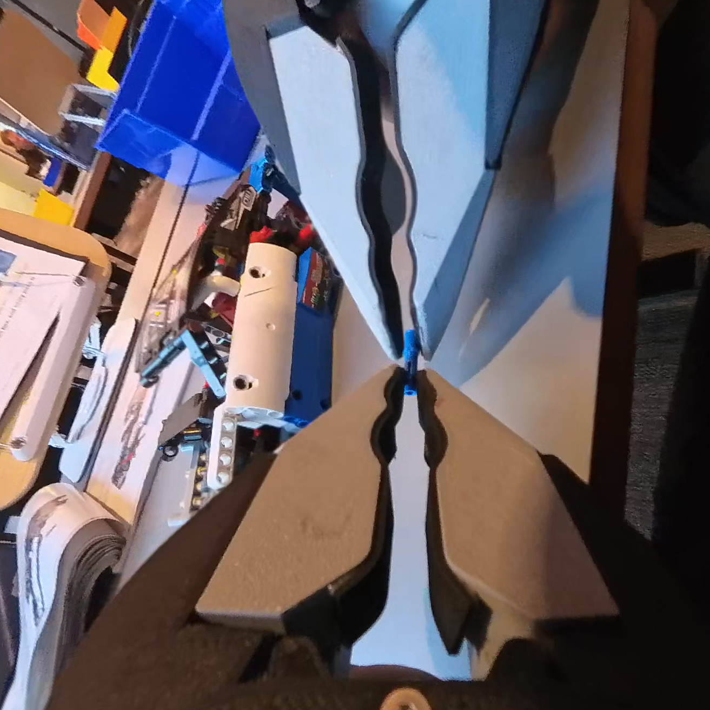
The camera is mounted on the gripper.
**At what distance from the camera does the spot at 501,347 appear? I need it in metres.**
approximately 0.156m

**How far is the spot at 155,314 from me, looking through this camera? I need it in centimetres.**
approximately 24.9cm

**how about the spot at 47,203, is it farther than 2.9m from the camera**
no

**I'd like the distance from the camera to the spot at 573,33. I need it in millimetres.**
approximately 188mm

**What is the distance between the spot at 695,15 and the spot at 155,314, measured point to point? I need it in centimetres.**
approximately 36.6cm

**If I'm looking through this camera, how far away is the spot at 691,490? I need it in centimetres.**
approximately 25.3cm

